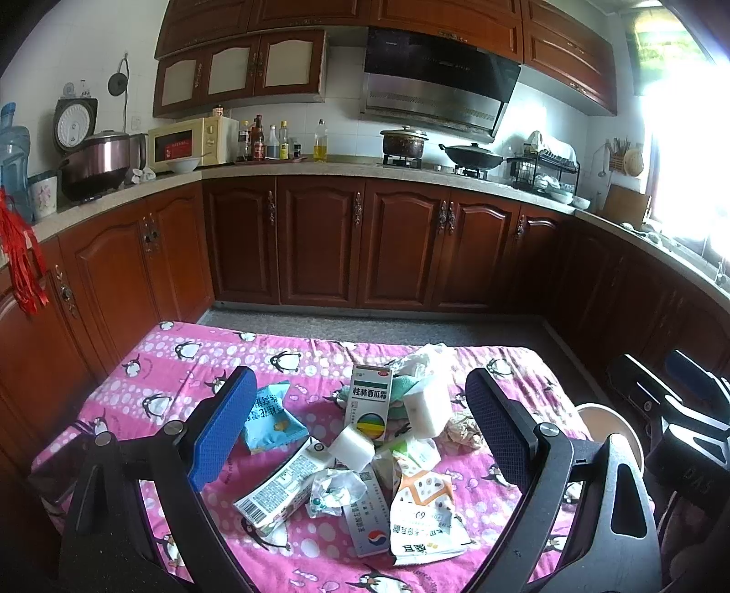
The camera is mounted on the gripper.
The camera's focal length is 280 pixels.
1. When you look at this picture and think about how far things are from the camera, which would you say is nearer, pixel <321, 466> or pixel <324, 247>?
pixel <321, 466>
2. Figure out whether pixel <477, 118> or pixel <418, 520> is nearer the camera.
pixel <418, 520>
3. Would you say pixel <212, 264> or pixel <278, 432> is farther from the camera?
pixel <212, 264>
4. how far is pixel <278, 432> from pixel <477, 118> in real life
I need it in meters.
around 1.91 m
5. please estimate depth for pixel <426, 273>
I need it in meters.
around 1.40 m
